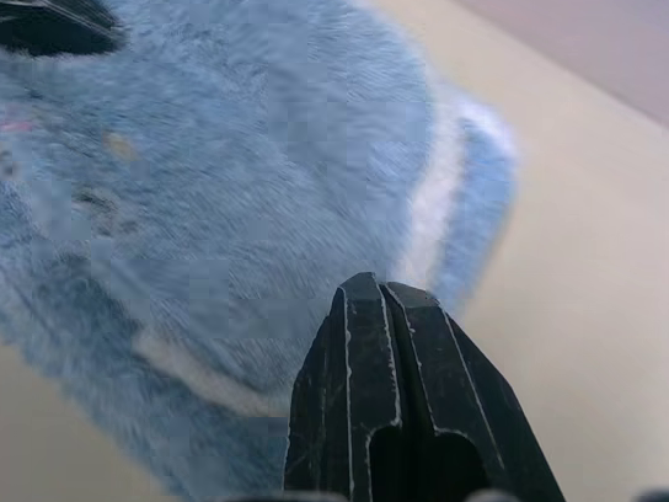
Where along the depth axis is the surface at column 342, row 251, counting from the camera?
10.9 cm
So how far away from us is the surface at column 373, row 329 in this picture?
7.3 cm
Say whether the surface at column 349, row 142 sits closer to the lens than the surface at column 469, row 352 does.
No
